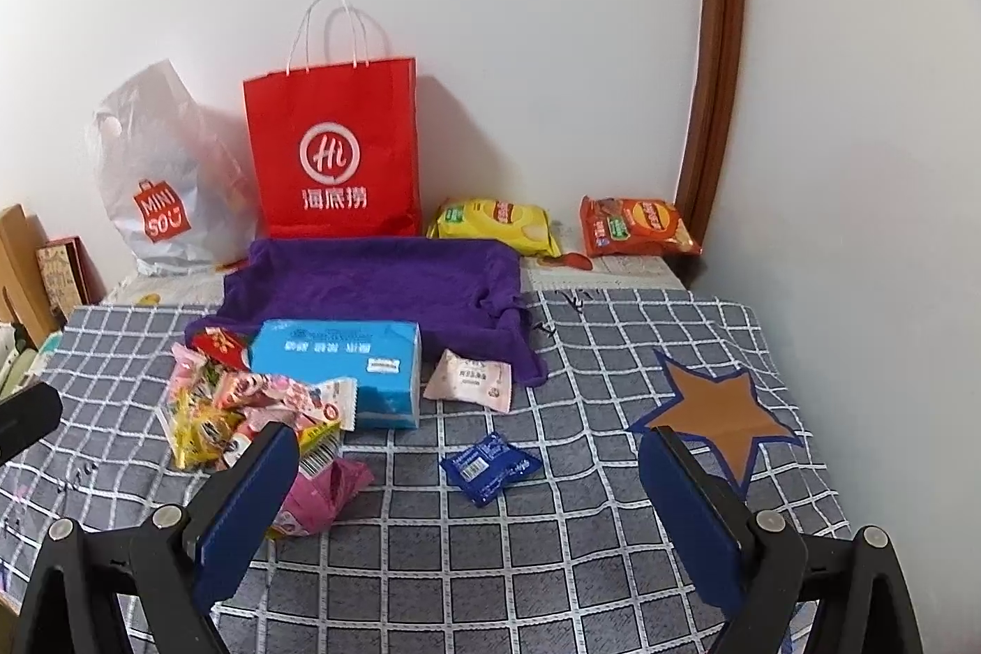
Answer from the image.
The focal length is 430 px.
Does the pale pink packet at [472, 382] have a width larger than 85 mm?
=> No.
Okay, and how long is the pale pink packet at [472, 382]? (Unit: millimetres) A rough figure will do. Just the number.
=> 77
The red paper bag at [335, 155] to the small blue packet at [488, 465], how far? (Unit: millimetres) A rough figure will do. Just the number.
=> 434
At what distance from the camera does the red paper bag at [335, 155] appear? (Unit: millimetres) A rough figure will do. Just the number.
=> 530
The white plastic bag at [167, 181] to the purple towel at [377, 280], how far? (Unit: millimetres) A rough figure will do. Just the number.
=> 340
